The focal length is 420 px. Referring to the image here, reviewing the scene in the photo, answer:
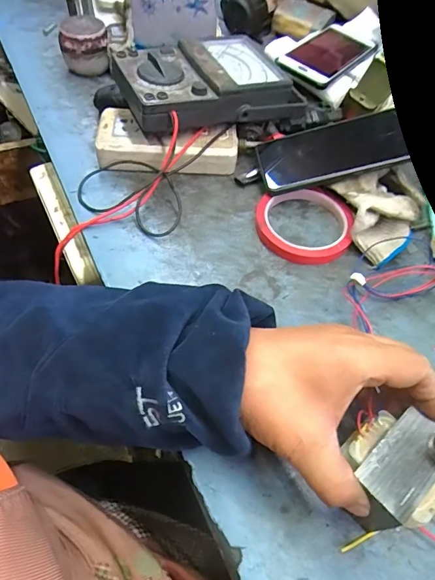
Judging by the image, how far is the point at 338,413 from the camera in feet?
0.803

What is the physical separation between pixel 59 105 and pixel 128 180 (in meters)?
0.166

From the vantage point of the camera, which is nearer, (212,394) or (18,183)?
(212,394)

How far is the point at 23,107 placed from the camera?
0.621 m

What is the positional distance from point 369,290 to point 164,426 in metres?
0.232

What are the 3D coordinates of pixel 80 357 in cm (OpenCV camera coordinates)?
(-8.2, 4.0, 25.2)

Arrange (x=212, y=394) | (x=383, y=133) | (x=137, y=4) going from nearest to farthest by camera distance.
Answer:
(x=212, y=394), (x=383, y=133), (x=137, y=4)

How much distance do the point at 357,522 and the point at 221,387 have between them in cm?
14.6

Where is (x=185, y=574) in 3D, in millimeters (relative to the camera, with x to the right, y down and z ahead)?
(-28, 251, 371)

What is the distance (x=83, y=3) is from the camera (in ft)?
1.856

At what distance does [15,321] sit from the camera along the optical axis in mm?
281

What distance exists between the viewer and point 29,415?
0.268m

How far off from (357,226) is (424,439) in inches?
7.81

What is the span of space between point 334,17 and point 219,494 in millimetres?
645

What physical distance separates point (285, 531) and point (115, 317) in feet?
0.591

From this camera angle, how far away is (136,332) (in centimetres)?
25.3

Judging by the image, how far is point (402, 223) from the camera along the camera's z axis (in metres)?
0.412

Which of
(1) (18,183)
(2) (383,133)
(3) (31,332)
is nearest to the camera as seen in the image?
(3) (31,332)

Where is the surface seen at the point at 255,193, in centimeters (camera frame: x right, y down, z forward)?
(4.1, -10.4, 45.5)

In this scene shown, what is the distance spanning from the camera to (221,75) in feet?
1.412

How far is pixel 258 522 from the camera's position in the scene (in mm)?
281

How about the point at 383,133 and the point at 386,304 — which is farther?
the point at 383,133

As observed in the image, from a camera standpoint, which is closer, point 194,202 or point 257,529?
point 257,529
